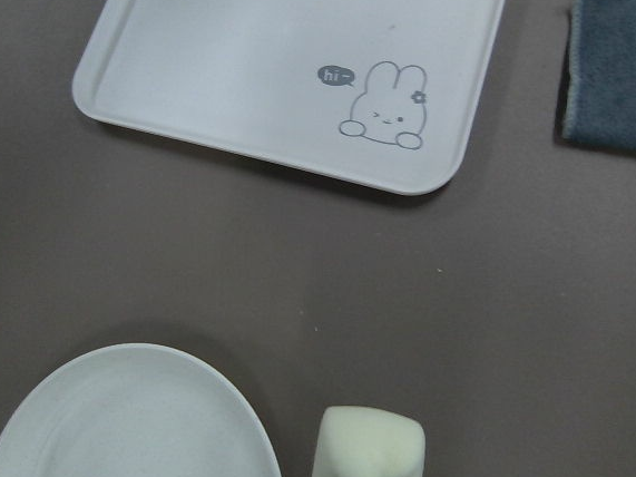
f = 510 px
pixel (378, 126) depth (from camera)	0.361 m
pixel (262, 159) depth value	0.373 m
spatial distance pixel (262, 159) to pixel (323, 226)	0.069 m
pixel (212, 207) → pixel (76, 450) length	0.184 m
